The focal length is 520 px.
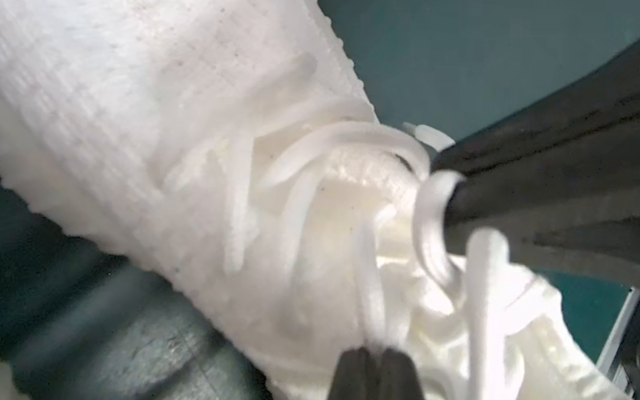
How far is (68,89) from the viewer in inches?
4.22

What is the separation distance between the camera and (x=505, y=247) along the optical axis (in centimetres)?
9.0

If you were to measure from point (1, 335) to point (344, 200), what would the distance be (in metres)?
0.090

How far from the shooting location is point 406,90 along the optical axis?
0.669 feet

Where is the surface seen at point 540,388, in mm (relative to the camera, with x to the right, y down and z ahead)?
(58, 45, 139)

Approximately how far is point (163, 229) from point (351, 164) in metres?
0.041

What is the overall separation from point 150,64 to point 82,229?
4.5cm

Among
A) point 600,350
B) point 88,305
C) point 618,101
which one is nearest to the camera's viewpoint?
point 618,101

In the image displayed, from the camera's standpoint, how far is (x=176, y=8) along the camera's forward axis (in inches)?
4.60

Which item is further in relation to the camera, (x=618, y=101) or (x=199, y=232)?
(x=199, y=232)

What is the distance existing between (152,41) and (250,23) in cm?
2.3

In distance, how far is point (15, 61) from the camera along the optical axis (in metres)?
0.106

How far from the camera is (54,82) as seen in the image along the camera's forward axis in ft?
0.350

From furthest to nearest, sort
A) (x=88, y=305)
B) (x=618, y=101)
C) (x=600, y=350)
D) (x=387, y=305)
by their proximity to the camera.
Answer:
(x=600, y=350), (x=88, y=305), (x=387, y=305), (x=618, y=101)

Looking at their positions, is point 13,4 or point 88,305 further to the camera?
point 88,305

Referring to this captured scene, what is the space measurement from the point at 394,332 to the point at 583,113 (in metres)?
0.050

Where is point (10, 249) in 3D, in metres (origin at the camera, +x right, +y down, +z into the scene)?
(-0.074, 0.010, 0.139)

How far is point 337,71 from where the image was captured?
0.131m

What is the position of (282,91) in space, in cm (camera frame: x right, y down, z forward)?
(-0.9, -2.4, 12.0)

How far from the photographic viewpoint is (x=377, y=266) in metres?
0.105

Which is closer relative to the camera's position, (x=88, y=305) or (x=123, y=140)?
(x=123, y=140)

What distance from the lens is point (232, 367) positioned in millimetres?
172
